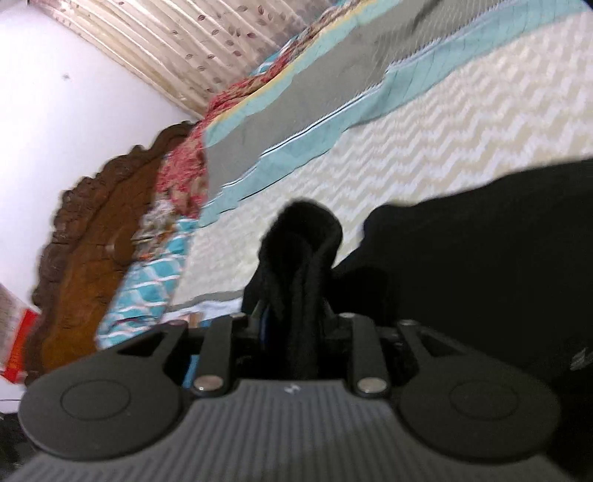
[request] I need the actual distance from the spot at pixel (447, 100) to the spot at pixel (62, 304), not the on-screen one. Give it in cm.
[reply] 132.5 cm
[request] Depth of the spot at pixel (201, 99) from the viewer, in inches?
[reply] 58.7 in
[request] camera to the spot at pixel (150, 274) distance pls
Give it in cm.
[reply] 82.2 cm
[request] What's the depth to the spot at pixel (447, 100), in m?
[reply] 0.270 m
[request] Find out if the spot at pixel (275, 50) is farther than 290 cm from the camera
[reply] nope
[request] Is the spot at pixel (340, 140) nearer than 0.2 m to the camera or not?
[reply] nope
